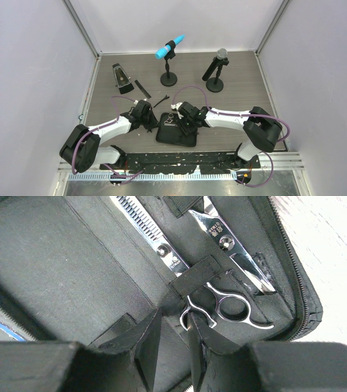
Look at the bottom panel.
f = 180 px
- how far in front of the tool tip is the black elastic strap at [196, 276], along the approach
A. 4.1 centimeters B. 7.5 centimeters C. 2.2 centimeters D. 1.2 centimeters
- D
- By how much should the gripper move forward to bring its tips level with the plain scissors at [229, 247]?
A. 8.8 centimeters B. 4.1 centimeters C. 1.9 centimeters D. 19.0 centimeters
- C
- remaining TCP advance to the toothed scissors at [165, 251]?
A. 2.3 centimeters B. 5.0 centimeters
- A
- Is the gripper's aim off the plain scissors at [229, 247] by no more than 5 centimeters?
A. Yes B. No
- B
